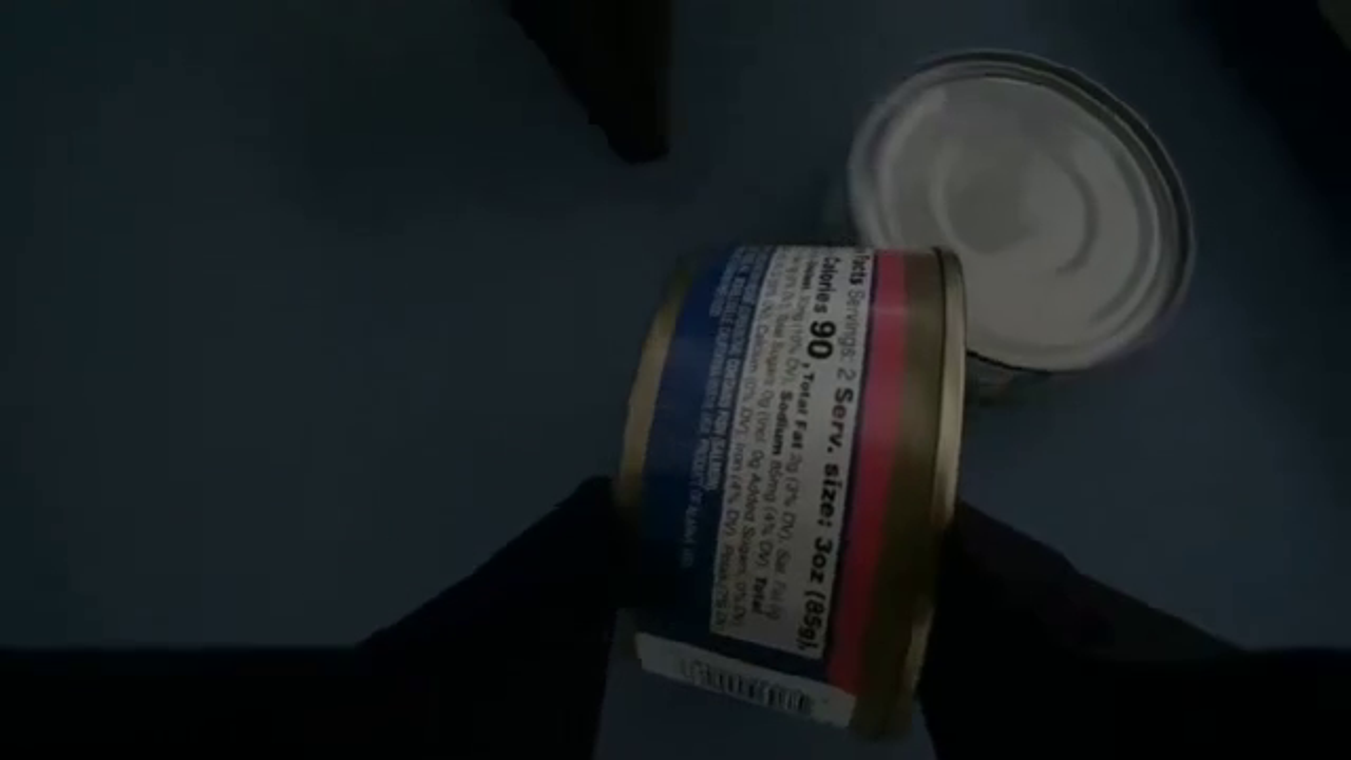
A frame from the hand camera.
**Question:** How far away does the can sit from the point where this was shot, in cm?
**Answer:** 8.4 centimetres

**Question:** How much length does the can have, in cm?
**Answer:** 6.5 centimetres

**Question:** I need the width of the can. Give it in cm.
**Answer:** 4.2 centimetres

